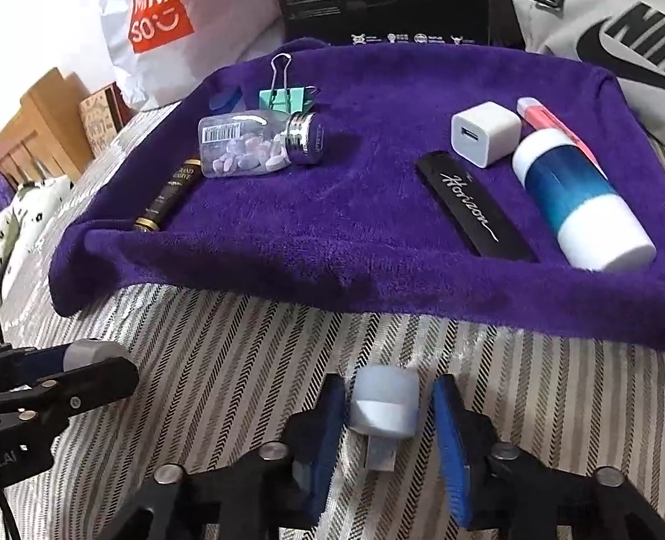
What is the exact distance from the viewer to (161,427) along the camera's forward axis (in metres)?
0.135

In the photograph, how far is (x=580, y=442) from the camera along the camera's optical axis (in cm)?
9.0

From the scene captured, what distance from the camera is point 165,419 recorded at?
137 millimetres

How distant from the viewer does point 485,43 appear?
0.840 ft

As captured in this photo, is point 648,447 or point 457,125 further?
point 457,125

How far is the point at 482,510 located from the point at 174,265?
15.7cm

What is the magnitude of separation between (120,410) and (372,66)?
0.281 metres

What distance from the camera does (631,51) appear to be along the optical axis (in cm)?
13.6

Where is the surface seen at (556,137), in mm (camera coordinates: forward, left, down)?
(126, -97, -62)

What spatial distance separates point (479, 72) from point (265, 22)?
23.7 centimetres

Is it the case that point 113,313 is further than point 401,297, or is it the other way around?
point 113,313

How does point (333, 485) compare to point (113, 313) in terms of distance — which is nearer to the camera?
point (333, 485)

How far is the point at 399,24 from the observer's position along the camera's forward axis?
273 mm

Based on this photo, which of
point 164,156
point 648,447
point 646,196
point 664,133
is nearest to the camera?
point 648,447

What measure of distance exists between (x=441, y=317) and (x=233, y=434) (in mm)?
96

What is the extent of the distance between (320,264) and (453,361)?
61 mm

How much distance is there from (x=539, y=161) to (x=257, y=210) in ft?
0.476

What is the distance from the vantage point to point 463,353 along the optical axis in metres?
0.124

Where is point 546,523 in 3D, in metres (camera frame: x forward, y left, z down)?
(0.044, -0.038, 0.048)

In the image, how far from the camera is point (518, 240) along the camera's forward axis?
0.130m

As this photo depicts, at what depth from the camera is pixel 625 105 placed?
14.2 centimetres

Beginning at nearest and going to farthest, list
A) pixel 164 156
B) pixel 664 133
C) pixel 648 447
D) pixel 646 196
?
pixel 648 447, pixel 646 196, pixel 664 133, pixel 164 156

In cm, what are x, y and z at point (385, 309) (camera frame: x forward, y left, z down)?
(13.7, -2.1, 1.5)
